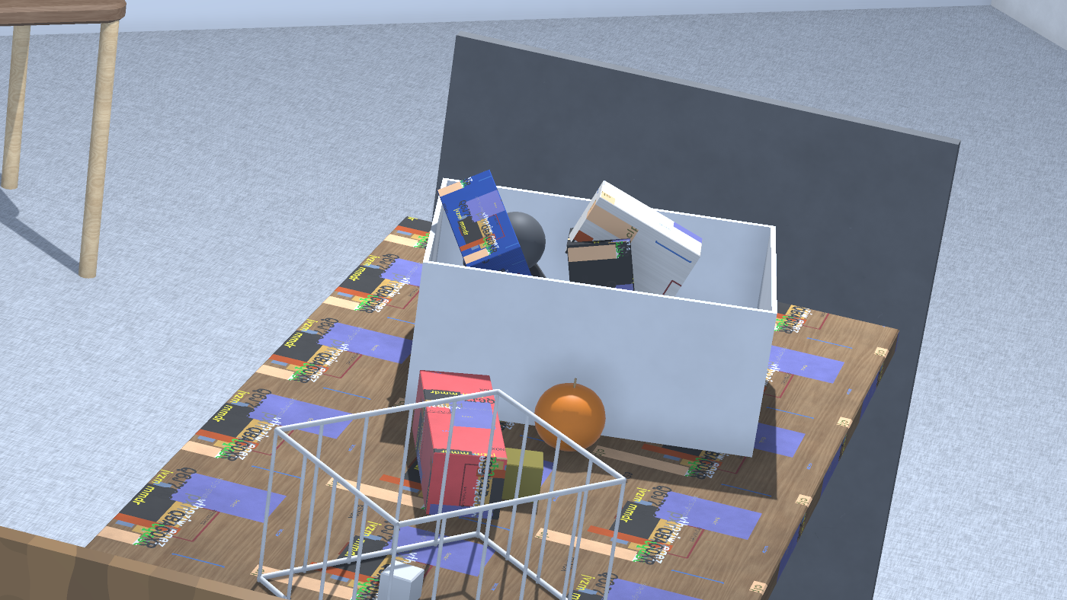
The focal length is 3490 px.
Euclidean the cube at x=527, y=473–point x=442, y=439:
0.1 metres.
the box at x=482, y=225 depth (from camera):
3.7 metres.
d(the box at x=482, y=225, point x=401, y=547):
0.5 metres.
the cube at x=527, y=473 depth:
3.6 metres.
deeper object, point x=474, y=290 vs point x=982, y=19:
Point x=982, y=19.
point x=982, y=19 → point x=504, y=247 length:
3.9 metres.
